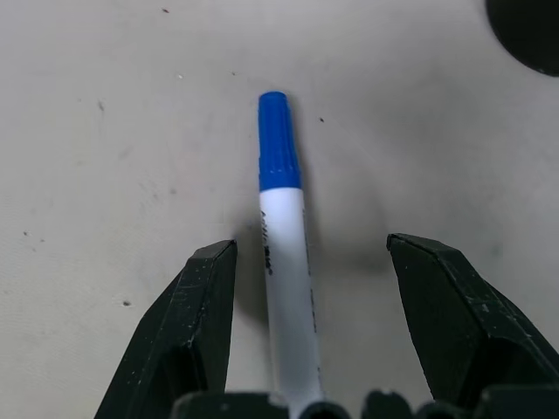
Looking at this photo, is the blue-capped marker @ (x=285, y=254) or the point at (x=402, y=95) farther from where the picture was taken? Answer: I think the point at (x=402, y=95).
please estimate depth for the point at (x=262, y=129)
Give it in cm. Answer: The depth is 11.1 cm.
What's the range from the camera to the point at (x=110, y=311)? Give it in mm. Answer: Roughly 112 mm from the viewpoint.
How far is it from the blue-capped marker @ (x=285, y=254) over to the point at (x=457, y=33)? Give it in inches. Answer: I'd say 4.2 in.
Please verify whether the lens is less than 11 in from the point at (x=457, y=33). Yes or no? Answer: yes
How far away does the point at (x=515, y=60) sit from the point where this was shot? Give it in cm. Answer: 12.7 cm or so.
